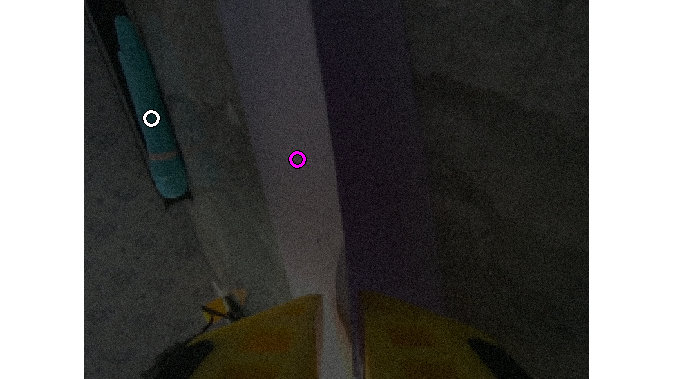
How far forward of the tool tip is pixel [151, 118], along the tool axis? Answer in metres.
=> Approx. 0.338 meters.
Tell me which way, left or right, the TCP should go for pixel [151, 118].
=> Left.
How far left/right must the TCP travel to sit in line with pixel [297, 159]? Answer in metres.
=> 0.016 meters left.
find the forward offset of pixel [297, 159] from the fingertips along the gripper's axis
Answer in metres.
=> Approx. 0.043 meters.
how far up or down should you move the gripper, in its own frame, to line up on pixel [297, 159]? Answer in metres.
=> 0.032 meters up.
